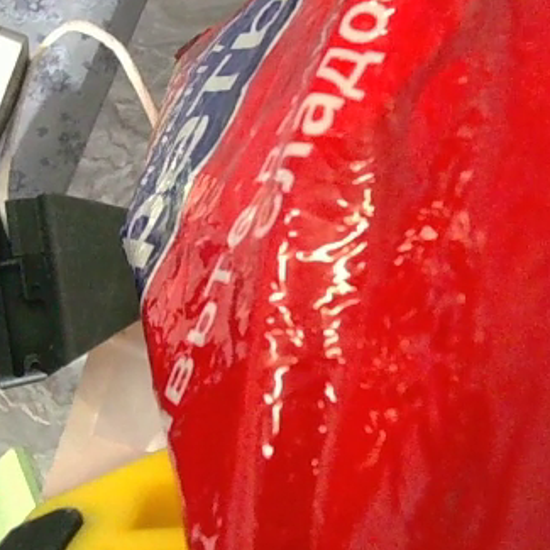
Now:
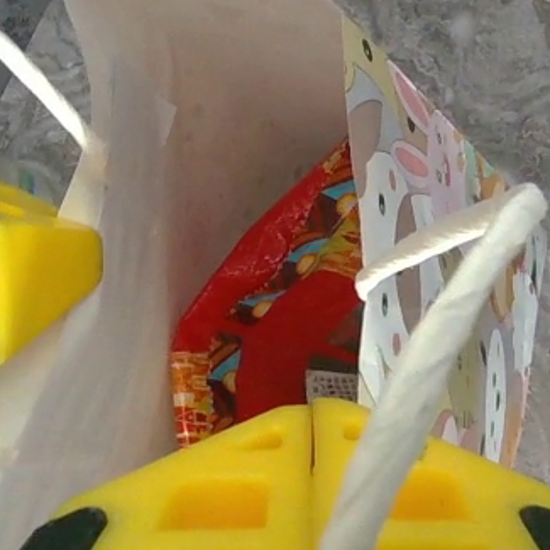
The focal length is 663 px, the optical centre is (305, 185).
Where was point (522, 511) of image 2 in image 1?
on the gripper
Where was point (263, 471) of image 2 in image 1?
on the gripper
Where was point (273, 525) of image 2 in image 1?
on the gripper
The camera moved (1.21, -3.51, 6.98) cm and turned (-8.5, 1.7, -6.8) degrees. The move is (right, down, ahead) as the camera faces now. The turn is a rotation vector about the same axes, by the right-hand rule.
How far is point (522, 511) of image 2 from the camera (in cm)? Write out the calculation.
In image 1: it moves with the camera, so can't triangulate
Estimated depth: about 6.2 cm
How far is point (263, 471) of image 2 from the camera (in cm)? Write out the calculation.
In image 1: it moves with the camera, so can't triangulate
Estimated depth: about 7.1 cm
